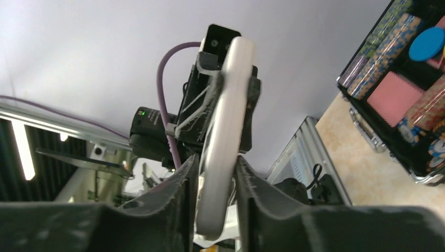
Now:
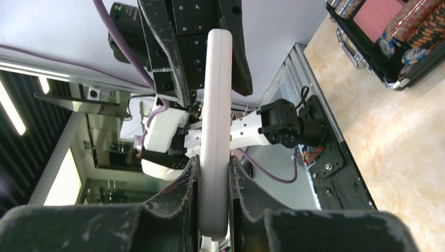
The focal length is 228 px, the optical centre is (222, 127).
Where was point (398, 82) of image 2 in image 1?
[429, 177]
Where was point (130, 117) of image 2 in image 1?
[132, 176]
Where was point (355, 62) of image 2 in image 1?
[373, 145]
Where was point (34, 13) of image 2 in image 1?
[59, 75]
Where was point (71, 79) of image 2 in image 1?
[80, 135]
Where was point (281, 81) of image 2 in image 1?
[291, 153]
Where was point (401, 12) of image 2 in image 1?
[421, 100]
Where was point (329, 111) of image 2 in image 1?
[346, 195]
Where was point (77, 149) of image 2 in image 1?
[80, 198]
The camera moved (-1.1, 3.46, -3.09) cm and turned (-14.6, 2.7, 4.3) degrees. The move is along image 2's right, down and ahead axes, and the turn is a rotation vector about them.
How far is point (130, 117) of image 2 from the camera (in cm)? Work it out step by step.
Same point in image 1: (132, 176)
Lens distortion: small
With the camera's turn undone = (132, 176) rotated by (14.6, -2.7, -4.3) degrees = (124, 125)
Shift in y = 125 - 117 = 8 px, too small to triangulate
Depth ~ 87.9 cm
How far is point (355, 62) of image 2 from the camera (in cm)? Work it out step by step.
Same point in image 1: (373, 145)
Lens distortion: small
With the camera's turn undone = (373, 145) rotated by (14.6, -2.7, -4.3) degrees = (359, 76)
Shift in y = 76 - 62 = 14 px
Pixels from centre = 76 - 127 = -51 px
Depth = (focal length * move down - pixels from centre * move ahead) / shift = (228 * 3.46 - (-51) * (-3.09)) / 14 = (788.88 - 157.59) / 14 = 631.29 / 14 = 45.1 cm
